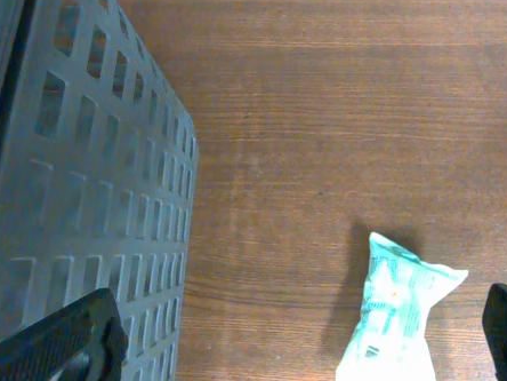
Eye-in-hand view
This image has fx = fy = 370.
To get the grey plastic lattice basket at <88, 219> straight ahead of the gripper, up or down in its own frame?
down
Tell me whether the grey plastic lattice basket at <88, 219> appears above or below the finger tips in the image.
above
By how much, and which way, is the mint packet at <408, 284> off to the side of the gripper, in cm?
right: 8.7 cm
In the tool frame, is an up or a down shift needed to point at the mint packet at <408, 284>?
down
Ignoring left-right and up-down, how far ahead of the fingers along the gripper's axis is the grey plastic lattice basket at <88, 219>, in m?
about 0.076 m
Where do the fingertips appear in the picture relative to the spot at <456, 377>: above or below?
above
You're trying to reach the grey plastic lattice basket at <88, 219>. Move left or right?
left
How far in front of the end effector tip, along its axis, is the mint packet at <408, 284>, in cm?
about 16.7 cm
